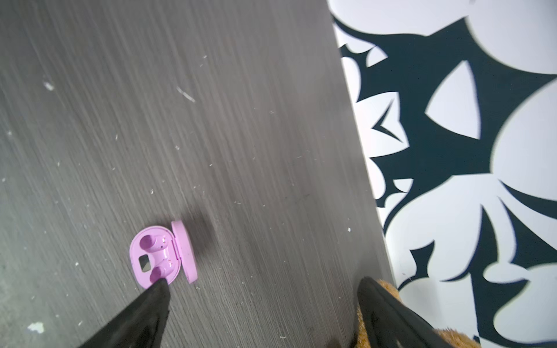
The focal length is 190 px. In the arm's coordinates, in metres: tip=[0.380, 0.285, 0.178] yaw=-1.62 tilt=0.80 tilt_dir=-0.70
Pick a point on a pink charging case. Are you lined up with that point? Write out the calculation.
Pink charging case: pixel (161, 249)
Spot straight below the gripper: (196, 238)
Error right in the image ≈ -0.037 m
Error up in the image ≈ -0.006 m
Image right, in the arm's axes = (cos(yaw), sin(yaw)) = (cos(-1.62), sin(-1.62)) = (-0.049, -0.999)
Image up, in the arm's axes = (-sin(yaw), cos(yaw)) = (0.999, -0.049)
Move = error right * image right + error up * image up = -0.037 * (-0.049, -0.999) + (-0.006) * (0.999, -0.049) = (-0.004, 0.037) m
New position = tip + move = (0.380, 0.285) + (-0.004, 0.037) = (0.376, 0.322) m
Distance to move = sqrt((-0.004)^2 + 0.037^2) = 0.037 m
Lined up (within 0.02 m)? 0.037 >= 0.02, so no
